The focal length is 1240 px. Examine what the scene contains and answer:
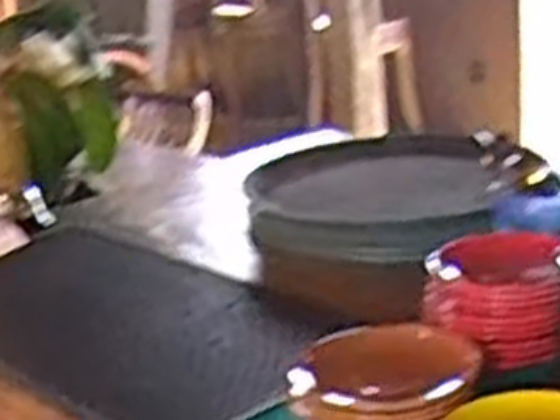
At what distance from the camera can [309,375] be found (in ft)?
3.353

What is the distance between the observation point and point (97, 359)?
5.111 ft

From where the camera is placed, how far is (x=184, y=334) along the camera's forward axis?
1520 mm

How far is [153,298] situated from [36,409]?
0.408 metres

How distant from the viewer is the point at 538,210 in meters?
1.225

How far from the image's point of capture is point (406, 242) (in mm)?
1402

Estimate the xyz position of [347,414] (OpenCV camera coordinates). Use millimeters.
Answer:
(55, 167, 1007)

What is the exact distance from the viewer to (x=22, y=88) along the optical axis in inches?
74.16

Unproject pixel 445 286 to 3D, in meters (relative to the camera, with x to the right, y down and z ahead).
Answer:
(0.147, 0.068, 1.090)

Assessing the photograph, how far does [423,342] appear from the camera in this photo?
3.455ft

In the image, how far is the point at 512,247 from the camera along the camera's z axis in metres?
1.070

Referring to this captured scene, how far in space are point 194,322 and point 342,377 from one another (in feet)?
1.596

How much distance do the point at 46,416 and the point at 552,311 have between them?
468mm

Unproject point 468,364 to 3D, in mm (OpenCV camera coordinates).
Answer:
(161, 132, 1047)

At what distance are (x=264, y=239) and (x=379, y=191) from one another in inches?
6.02

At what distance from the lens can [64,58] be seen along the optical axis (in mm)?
1951

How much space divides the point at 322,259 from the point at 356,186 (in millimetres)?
130
